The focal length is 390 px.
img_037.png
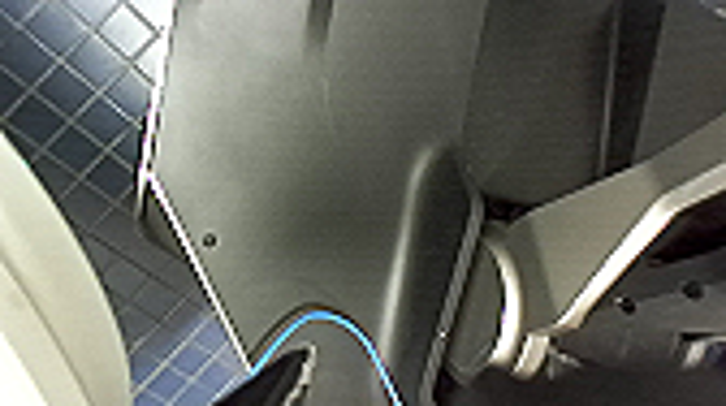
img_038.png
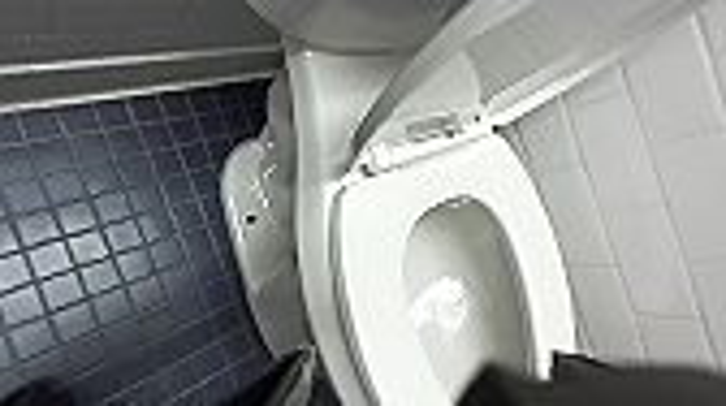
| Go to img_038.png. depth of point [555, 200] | 24 inches |
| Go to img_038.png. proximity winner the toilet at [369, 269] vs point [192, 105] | the toilet at [369, 269] |
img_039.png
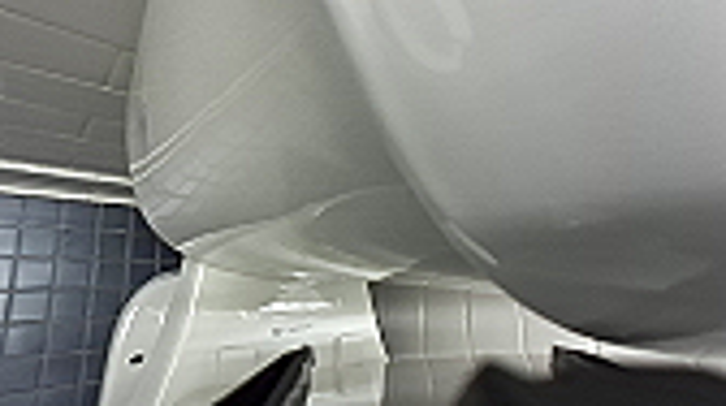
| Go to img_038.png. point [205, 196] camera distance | 29 inches |
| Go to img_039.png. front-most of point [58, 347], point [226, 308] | point [226, 308] |
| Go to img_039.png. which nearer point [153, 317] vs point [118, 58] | point [118, 58] |
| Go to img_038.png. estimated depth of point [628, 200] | 21 inches |
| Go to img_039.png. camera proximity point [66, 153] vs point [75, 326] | point [66, 153] |
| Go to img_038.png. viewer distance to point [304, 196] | 16 inches |
